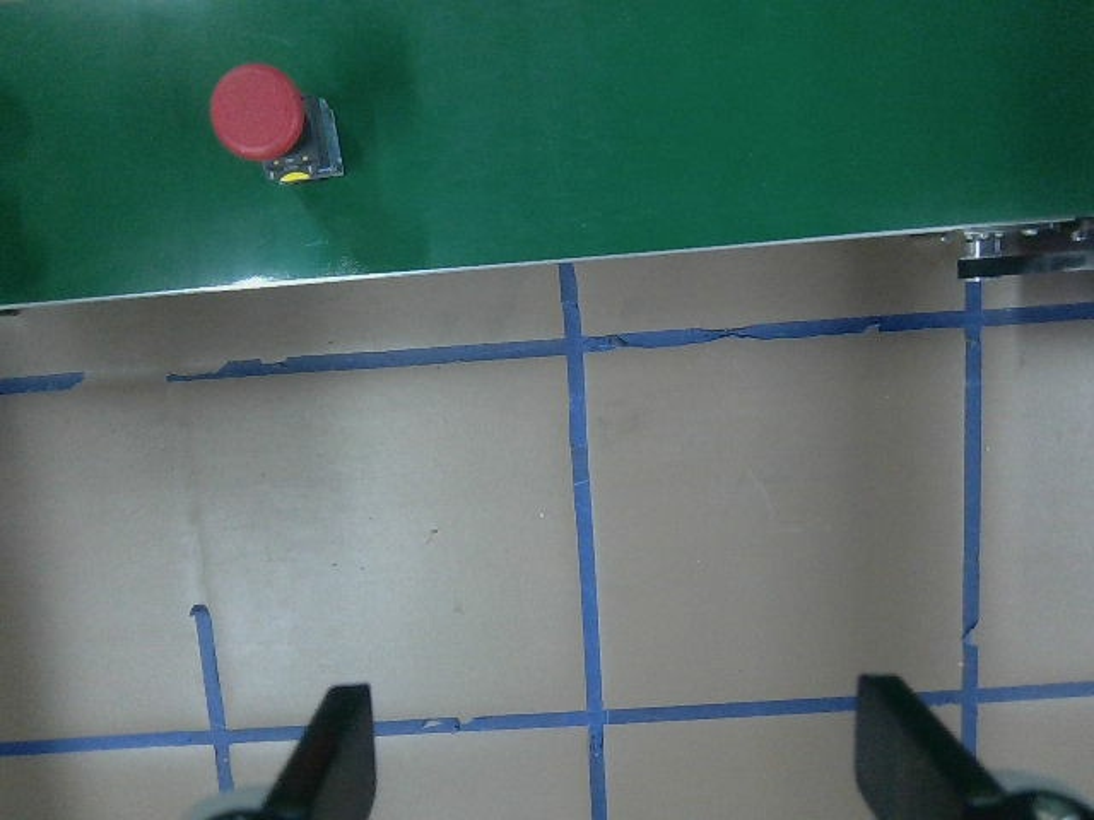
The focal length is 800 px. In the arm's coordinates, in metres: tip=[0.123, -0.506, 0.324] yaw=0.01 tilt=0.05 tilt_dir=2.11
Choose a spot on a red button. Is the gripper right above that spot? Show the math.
Red button: pixel (257, 106)
Spot straight below the gripper: (584, 465)
Gap right in the image ≈ -0.138 m
Gap up in the image ≈ 0.178 m
Image right, in the arm's axes = (cos(yaw), sin(yaw)) = (cos(0.01), sin(0.01)) = (1.000, 0.010)
Image up, in the arm's axes = (-sin(yaw), cos(yaw)) = (-0.010, 1.000)
Move = gap right × image right + gap up × image up = -0.138 × (1.000, 0.010) + 0.178 × (-0.010, 1.000) = (-0.140, 0.177) m
Target = tip + move = (0.123, -0.506) + (-0.140, 0.177) = (-0.017, -0.329) m
Distance to move = √((-0.140)² + 0.177²) = 0.226 m
Lined up (within 0.02 m)? 0.226 ≥ 0.02, so no
